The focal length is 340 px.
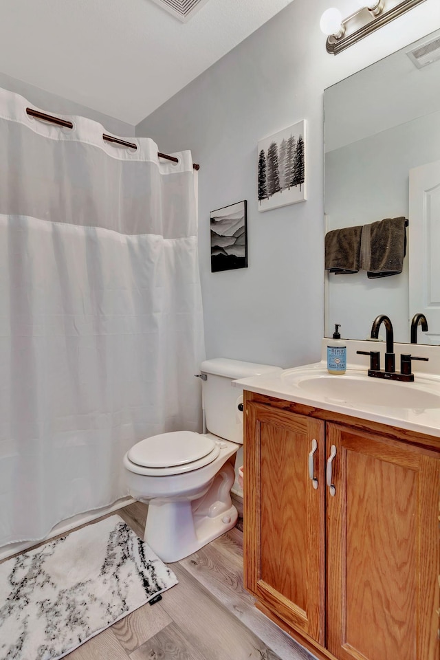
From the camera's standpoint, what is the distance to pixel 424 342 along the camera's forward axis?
1194 millimetres

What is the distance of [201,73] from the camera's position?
1956mm

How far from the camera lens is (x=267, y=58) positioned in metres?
1.63

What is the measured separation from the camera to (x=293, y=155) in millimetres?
1522

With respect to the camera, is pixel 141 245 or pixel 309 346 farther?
pixel 141 245

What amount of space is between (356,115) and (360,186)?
0.29 meters

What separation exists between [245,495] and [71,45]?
2.25 metres

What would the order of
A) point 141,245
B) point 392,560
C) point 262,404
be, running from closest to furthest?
point 392,560, point 262,404, point 141,245

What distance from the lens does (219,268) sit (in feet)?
6.38

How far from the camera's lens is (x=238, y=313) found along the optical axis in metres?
1.86

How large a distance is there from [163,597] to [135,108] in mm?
2699

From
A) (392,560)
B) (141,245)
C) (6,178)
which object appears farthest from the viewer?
(141,245)

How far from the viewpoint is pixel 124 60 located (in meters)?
1.83

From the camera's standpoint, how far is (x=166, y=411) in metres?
2.03

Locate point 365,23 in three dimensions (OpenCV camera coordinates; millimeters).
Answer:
(544, -1145, 1269)

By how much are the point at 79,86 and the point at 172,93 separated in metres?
0.55

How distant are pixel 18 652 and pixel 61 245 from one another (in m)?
1.54

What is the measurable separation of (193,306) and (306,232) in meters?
0.80

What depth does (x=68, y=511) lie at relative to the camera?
5.58ft

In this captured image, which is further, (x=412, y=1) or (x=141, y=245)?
(x=141, y=245)

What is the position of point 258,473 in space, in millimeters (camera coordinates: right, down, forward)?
(125, 471, 1114)

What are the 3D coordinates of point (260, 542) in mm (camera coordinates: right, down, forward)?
(133, 704, 1123)

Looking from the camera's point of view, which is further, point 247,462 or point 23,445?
point 23,445
